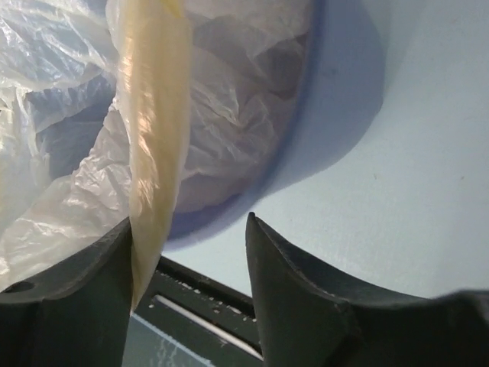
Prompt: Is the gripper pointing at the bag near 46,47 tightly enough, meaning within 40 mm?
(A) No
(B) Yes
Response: (A)

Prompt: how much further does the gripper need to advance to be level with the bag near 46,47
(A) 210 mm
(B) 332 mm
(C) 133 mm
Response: (C)

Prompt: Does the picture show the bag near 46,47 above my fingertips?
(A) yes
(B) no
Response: (A)

